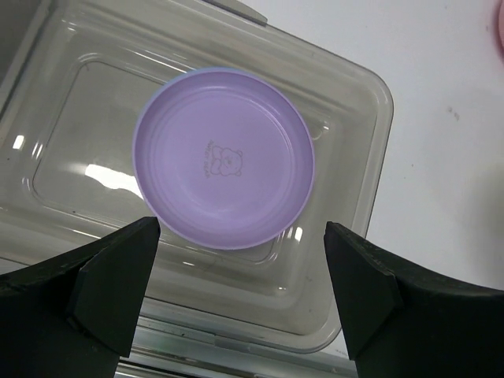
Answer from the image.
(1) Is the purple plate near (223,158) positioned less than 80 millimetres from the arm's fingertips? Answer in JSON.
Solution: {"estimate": false}
